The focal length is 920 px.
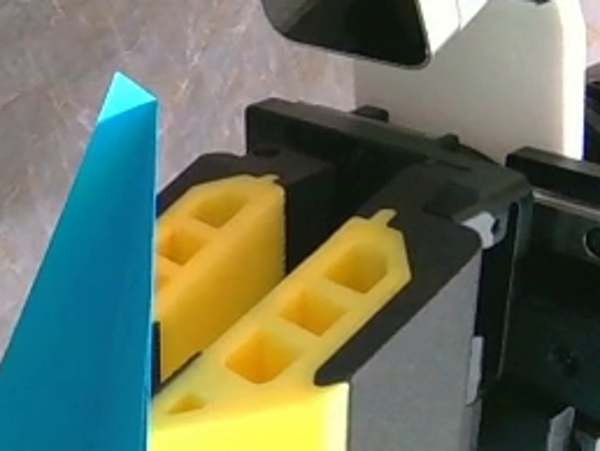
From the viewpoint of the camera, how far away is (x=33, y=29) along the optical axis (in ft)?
0.84

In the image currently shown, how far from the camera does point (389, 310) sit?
153mm

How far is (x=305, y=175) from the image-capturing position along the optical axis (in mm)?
190

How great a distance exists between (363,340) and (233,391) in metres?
0.02

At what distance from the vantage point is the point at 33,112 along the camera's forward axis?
0.26m

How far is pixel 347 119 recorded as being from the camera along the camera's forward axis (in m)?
0.20

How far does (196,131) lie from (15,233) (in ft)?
0.40

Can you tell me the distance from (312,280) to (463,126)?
0.06 metres

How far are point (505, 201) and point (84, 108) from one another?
0.509 ft

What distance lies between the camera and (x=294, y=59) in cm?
46.2

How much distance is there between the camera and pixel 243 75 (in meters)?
0.40

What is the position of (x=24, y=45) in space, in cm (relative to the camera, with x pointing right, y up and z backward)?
(-7.8, 5.1, -25.1)

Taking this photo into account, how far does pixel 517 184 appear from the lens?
0.569 ft

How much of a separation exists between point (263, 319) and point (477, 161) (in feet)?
0.18

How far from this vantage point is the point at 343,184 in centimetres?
20.0

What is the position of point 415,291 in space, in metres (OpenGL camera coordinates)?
(0.018, -0.011, -0.155)

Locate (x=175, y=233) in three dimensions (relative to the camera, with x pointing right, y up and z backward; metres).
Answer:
(-0.025, -0.002, -0.182)
